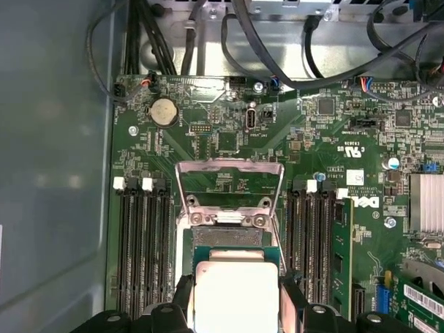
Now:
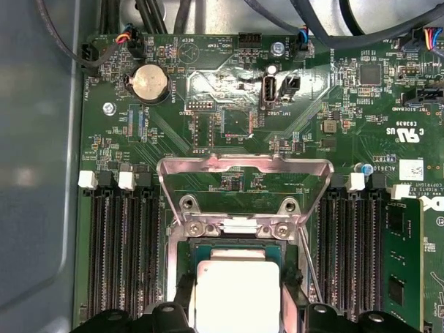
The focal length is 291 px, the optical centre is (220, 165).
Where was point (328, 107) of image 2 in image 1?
[295, 130]
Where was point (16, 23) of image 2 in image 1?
[78, 78]
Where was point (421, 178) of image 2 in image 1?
[362, 184]
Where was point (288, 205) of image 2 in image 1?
[265, 202]
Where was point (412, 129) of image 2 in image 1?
[356, 148]
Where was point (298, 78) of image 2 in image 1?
[271, 111]
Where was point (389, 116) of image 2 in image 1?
[339, 138]
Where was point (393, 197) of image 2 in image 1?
[337, 197]
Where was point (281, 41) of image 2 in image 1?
[260, 81]
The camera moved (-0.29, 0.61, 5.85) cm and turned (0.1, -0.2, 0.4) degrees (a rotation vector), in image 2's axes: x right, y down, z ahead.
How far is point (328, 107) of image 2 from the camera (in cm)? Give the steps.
In image 1: (295, 130)
Lens distortion: small
Corrected for the turn = (295, 130) rotated by (-0.1, 0.2, -0.4) degrees = (296, 130)
Parallax in x = 296 - 328 = -32 px
Pixels from centre = 296 - 220 = 76 px
Depth = (focal length * move right - pixels from centre * move ahead) / parallax = (291 * (-0.29) - 76 * 5.85) / (-32) = (-84.39 - 444.6) / (-32) = -528.99 / (-32) = 16.5 cm
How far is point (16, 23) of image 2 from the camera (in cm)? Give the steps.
In image 1: (78, 78)
Lens distortion: small
Corrected for the turn = (78, 78) rotated by (-0.1, 0.2, -0.4) degrees = (79, 80)
Parallax in x = 79 - 16 = 63 px
Pixels from centre = 79 - 220 = -141 px
Depth = (focal length * move right - pixels from centre * move ahead) / parallax = (291 * (-0.29) - (-141) * 5.85) / 63 = (-84.39 - (-824.85)) / 63 = 740.46 / 63 = 11.8 cm
